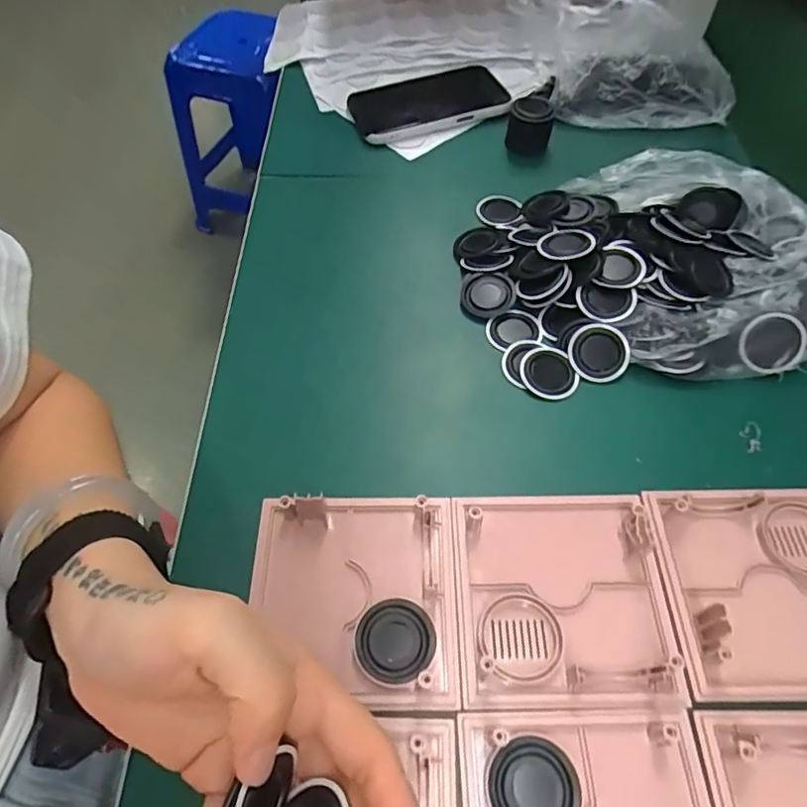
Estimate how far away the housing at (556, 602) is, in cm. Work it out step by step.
Edge pixels: (457, 602), (666, 602)
Real size ≈ 10.8 cm
Size in the image = 666 − 457 = 209 px
Focal length ≈ 570 px
Depth = focal length × real size ÷ size in the image = 570 × 10.8 ÷ 209 = 29.5 cm
